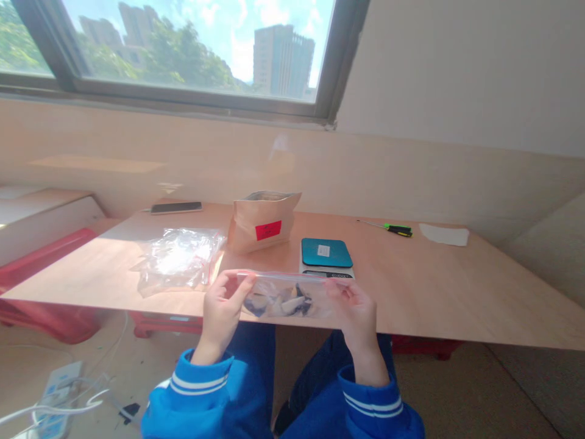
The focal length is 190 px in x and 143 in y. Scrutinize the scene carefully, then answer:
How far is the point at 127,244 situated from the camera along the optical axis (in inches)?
20.73

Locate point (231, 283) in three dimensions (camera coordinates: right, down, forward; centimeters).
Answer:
(-9.2, 12.9, 29.1)

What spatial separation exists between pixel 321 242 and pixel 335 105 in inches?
19.94

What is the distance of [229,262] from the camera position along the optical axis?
1.633 ft

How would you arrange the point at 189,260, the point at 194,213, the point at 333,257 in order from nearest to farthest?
the point at 189,260
the point at 333,257
the point at 194,213

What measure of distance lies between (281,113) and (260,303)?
0.633 meters

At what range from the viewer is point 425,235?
69.7 centimetres

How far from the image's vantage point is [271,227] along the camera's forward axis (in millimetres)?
467

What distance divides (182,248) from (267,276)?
11.92 inches

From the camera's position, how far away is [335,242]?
563 mm

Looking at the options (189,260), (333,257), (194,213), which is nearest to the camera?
(189,260)

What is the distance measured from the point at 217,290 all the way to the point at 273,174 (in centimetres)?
69.4

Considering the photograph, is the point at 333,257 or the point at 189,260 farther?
the point at 333,257

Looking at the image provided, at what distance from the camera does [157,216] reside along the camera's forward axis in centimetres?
64.4

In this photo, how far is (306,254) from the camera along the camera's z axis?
1.668 ft

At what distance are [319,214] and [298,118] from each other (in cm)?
43.3

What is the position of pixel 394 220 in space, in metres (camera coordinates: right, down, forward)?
(0.407, 0.008, 0.782)

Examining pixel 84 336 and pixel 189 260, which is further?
pixel 84 336

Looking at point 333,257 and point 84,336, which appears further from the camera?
point 84,336

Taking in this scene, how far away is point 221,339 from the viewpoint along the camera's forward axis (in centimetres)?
23.0

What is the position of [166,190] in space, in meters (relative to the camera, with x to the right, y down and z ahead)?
(-0.537, -0.166, 0.821)

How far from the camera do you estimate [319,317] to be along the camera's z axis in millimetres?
307

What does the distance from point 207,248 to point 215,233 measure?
6.6cm
